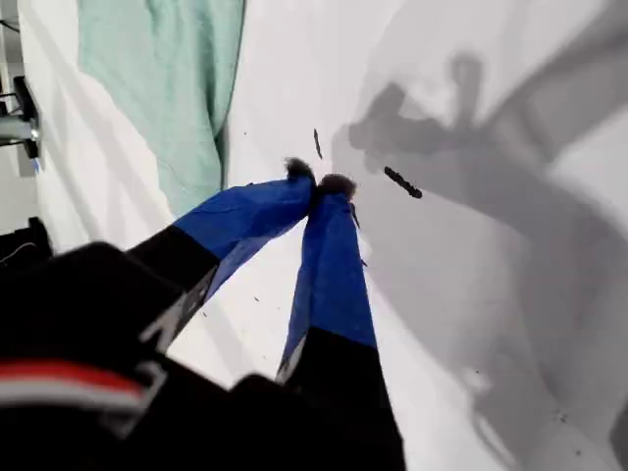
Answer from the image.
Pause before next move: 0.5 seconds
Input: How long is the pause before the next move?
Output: 0.5 seconds
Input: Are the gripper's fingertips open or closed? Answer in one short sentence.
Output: The gripper's fingertips are closed, or very nearly so.
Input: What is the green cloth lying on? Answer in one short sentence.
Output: The green cloth is lying on a white surface.
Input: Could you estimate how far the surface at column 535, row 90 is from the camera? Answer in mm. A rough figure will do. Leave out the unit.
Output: 119
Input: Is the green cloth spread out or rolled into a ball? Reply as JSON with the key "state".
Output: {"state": "spread out"}
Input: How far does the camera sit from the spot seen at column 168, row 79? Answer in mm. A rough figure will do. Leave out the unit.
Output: 271
